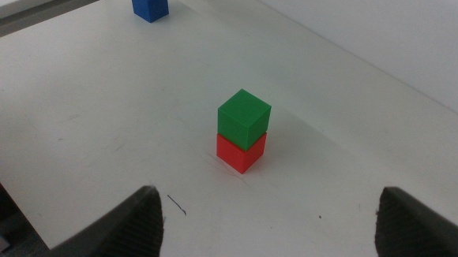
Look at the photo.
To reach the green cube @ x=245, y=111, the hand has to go left.
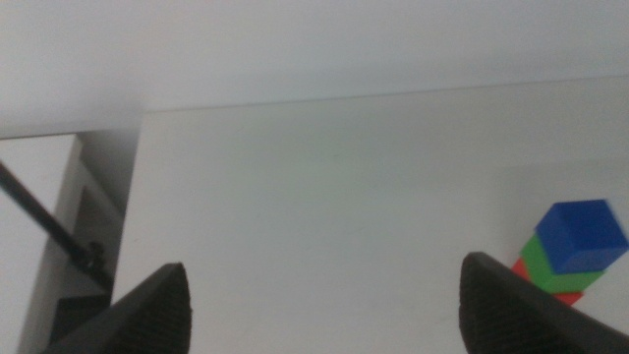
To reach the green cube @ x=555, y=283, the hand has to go right.
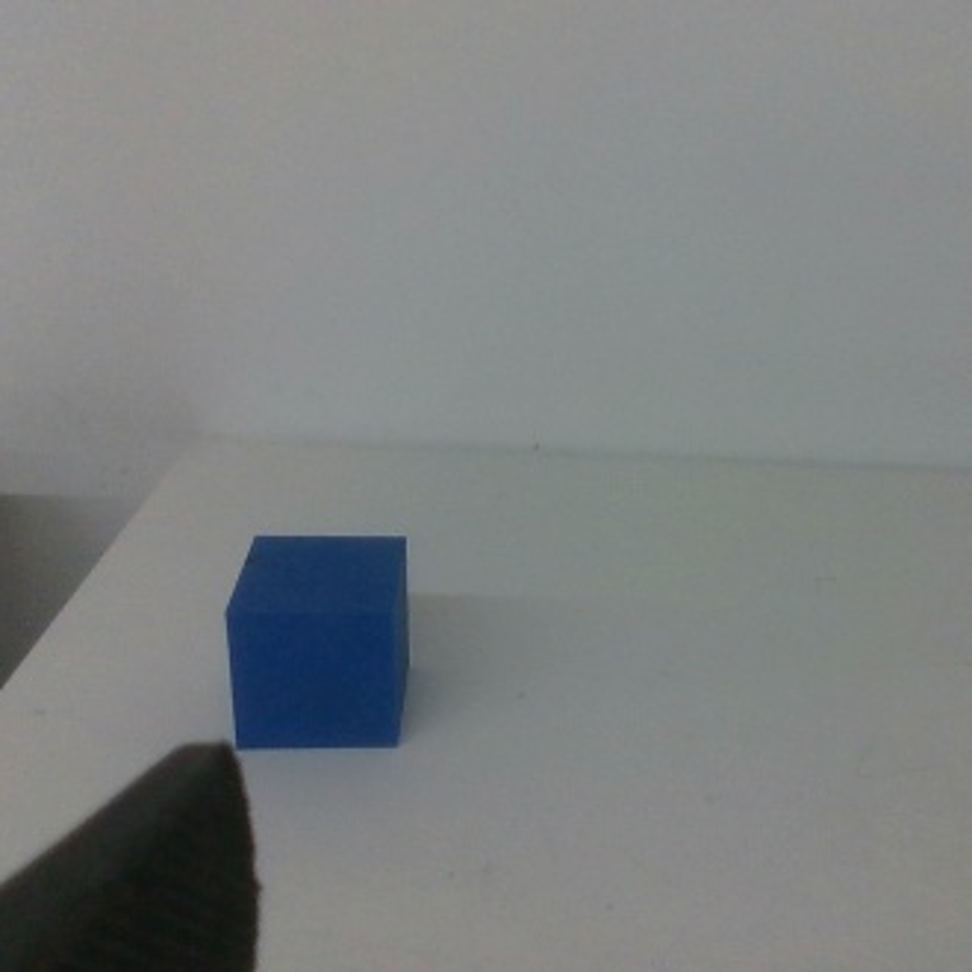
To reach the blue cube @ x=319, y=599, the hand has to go left.
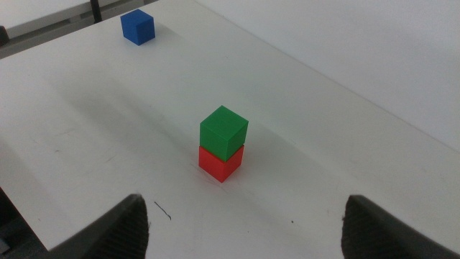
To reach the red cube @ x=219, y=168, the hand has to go left.
